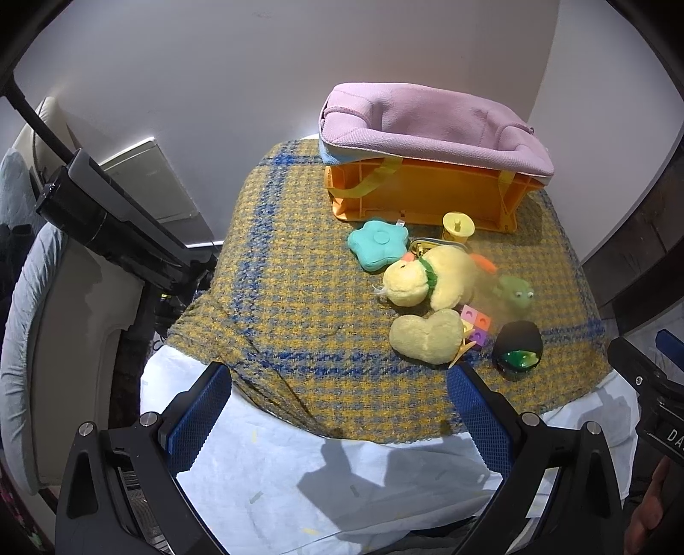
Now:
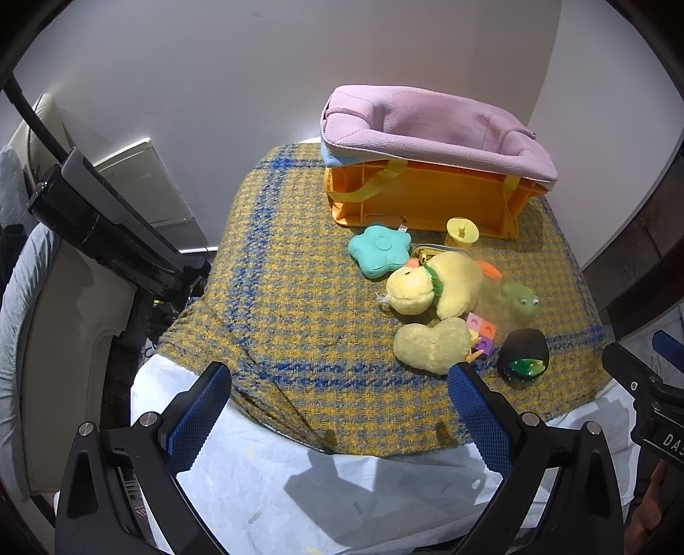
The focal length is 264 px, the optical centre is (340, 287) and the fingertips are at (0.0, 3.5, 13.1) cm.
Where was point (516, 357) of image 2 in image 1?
[509, 349]
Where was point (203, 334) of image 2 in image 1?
[209, 325]
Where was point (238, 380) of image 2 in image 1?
[242, 368]
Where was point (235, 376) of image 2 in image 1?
[240, 365]
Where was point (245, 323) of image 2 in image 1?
[249, 315]
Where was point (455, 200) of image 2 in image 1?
[451, 194]
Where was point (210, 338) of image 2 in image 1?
[216, 329]
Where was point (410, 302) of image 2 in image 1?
[405, 294]
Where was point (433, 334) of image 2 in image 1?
[427, 325]
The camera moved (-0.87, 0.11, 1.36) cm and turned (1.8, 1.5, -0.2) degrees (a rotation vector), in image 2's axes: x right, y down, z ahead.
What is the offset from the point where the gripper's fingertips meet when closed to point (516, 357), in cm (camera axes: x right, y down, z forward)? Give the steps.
Same point in image 1: (509, 349)
Lens distortion: too large to triangulate
Depth by eye ≈ 22.2 cm
Right of the camera ≈ 18.3 cm
Down from the camera ≈ 7.4 cm
Offset = (right, down, depth) − fingertips = (18.3, 7.4, 22.2) − (0.0, 3.5, 13.1) = (18.3, 3.9, 9.1) cm
Between the fingers? no
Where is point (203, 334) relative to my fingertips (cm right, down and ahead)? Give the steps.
Same point in image 1: (209, 325)
Lens distortion: too large to triangulate
Depth by eye ≈ 25.7 cm
Right of the camera ≈ -15.0 cm
Down from the camera ≈ 5.1 cm
Offset = (right, down, depth) − fingertips = (-15.0, 5.1, 25.7) − (0.0, 3.5, 13.1) = (-15.0, 1.6, 12.6) cm
Between the fingers? no
